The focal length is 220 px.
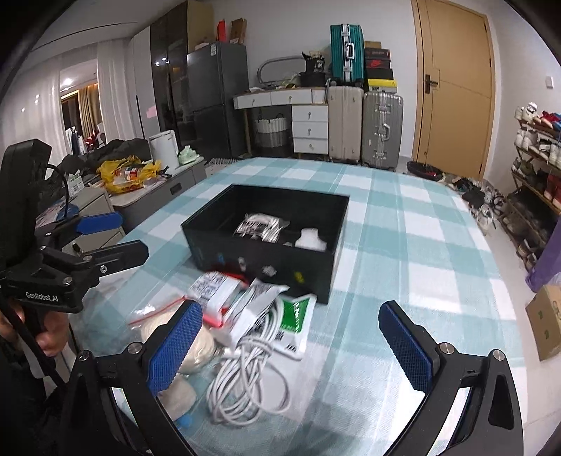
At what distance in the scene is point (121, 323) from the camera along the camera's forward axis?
0.195 meters

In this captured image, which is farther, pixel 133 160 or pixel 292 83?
pixel 292 83

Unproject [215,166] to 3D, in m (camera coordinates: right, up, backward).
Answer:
(-0.823, 0.842, -2.154)

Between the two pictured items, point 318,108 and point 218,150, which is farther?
point 218,150

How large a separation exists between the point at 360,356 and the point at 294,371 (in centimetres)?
6.3

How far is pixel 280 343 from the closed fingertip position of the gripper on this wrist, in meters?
0.083

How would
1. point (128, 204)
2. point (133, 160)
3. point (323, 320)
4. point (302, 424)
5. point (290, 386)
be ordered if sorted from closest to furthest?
point (302, 424) < point (290, 386) < point (323, 320) < point (128, 204) < point (133, 160)

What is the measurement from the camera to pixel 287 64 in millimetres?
1710

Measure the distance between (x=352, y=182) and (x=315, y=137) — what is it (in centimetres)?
158.1

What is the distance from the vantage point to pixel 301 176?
0.522 meters

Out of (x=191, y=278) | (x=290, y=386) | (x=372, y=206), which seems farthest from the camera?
(x=372, y=206)

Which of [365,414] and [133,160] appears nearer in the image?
[365,414]

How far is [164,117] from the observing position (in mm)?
2279

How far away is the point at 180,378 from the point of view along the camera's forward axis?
147 millimetres

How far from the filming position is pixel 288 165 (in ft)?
1.967

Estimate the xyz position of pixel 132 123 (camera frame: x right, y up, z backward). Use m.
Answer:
(-2.541, 1.922, -2.344)

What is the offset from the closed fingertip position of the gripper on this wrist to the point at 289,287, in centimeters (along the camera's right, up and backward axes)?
(-0.3, -1.1, -10.1)

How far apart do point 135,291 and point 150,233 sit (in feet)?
0.490

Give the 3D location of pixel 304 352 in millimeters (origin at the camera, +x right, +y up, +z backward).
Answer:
(13, -102, -183)

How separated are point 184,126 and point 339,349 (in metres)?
3.059

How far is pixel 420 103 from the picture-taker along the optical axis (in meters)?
1.552

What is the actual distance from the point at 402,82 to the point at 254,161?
2.024m

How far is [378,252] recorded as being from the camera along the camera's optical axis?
290mm

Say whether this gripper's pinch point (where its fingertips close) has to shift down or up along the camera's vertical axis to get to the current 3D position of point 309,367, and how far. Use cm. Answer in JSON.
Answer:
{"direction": "down", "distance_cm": 7.5}

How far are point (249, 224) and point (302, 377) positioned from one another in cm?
21.5

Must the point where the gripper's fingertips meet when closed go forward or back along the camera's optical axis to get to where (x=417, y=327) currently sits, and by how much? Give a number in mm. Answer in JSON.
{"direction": "back", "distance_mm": 51}

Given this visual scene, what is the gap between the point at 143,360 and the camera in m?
0.055
